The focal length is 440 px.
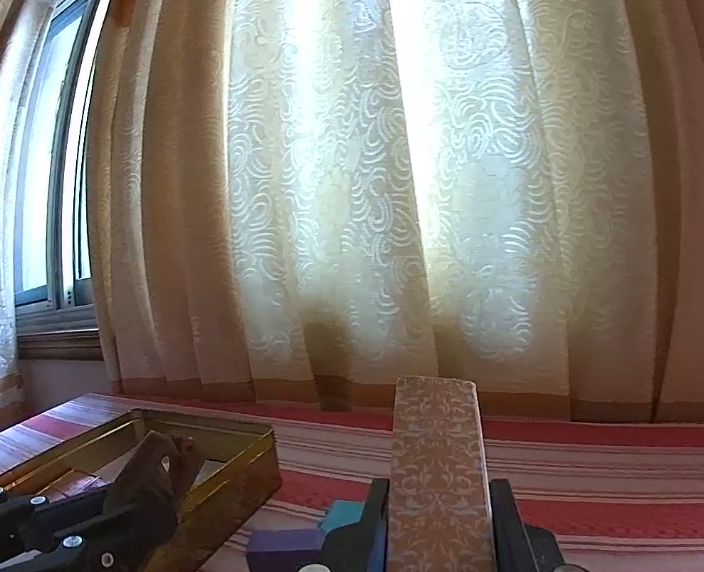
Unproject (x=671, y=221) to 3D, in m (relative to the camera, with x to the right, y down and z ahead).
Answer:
(0.338, -0.089, 0.383)

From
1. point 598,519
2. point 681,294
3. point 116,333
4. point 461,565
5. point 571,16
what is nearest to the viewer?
point 461,565

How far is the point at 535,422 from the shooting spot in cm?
45.5

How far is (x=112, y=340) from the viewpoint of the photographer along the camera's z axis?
688 millimetres

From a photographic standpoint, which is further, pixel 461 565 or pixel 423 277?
pixel 423 277

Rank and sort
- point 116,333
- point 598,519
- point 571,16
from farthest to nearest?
1. point 116,333
2. point 571,16
3. point 598,519

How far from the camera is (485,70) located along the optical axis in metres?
0.43

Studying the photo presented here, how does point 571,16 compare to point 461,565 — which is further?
point 571,16

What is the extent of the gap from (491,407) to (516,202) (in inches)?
9.42

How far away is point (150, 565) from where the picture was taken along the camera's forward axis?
19.9 centimetres

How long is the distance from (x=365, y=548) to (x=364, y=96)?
485 millimetres

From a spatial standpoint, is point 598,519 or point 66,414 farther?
point 66,414

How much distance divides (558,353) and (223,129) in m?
0.52

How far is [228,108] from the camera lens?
542mm

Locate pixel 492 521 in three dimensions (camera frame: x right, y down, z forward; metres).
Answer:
(0.031, 0.054, 0.086)

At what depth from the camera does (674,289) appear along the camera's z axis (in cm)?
39.0

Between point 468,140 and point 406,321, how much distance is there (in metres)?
0.22

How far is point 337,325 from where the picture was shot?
1.813 ft

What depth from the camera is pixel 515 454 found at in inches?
14.92

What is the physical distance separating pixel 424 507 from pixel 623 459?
363 millimetres

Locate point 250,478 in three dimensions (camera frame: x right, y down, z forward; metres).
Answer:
(-0.085, 0.145, 0.313)

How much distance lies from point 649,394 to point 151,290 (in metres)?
0.69

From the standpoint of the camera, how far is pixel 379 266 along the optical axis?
495 mm
